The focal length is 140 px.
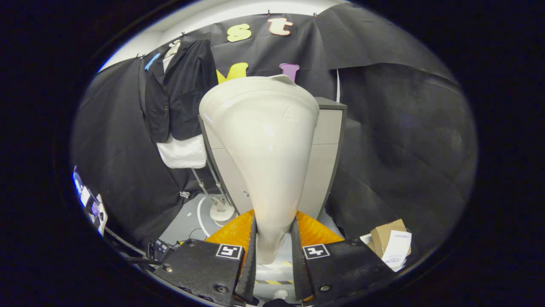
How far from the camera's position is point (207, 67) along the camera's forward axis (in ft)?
1.324

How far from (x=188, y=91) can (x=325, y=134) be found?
0.548 meters

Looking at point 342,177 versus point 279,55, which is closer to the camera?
point 279,55

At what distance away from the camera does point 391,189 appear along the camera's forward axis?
527mm

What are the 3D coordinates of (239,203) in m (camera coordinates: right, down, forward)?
(-0.196, 0.266, 0.684)

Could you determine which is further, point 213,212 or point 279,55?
point 213,212

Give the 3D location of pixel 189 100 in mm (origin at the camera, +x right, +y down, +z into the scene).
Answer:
(-343, -265, 426)

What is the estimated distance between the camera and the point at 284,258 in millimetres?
763

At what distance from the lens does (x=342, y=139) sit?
1.455 ft

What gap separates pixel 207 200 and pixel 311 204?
1.171 m

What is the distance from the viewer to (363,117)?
2.156 ft

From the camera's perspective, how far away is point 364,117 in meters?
0.647

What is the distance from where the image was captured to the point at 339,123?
40.7cm

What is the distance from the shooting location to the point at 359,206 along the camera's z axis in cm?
77.9

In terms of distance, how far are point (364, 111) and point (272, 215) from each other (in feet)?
2.651

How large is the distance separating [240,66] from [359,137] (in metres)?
0.922

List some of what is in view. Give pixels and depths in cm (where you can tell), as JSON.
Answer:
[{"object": "white shirt", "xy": [183, 151], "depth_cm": 51.3}, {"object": "black jacket", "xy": [176, 91], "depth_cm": 39.3}, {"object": "grey cabinet", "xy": [328, 140], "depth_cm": 44.8}, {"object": "paper slip", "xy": [391, 243]}]

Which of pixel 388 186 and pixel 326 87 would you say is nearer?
pixel 388 186
